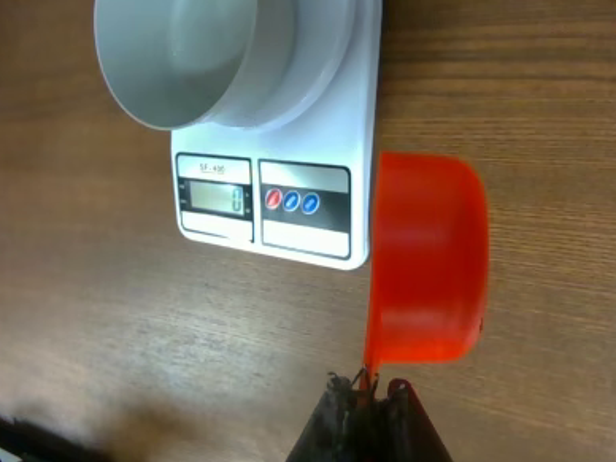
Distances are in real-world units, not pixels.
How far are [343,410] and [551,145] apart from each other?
0.219 m

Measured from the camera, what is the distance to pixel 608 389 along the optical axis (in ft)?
0.798

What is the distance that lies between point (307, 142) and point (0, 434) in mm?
490

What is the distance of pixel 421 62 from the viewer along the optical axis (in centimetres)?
28.5

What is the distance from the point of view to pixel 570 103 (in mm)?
241

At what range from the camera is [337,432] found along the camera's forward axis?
2.82 inches

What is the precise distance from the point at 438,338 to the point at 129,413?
437 millimetres

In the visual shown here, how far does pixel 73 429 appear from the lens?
20.64 inches

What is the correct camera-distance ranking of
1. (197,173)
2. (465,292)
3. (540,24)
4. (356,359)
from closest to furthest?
(465,292)
(540,24)
(356,359)
(197,173)

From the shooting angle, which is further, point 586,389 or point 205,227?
point 205,227

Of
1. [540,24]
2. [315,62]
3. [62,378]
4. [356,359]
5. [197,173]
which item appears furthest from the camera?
[62,378]

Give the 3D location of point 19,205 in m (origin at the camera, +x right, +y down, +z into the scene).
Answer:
(-0.278, -0.025, 0.541)

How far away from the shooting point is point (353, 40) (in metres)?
0.280

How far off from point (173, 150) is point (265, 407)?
0.194 meters

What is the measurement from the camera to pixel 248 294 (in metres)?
0.378

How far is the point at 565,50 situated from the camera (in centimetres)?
24.0

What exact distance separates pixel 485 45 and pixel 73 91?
36.5 centimetres

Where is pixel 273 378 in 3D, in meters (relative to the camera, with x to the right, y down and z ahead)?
(-0.023, 0.104, 0.372)

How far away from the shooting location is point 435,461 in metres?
0.063

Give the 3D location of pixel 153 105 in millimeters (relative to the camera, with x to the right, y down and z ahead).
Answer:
(-87, -72, 305)

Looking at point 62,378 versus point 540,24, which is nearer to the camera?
point 540,24

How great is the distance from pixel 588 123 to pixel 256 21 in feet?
0.550

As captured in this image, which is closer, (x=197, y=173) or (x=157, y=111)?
(x=157, y=111)
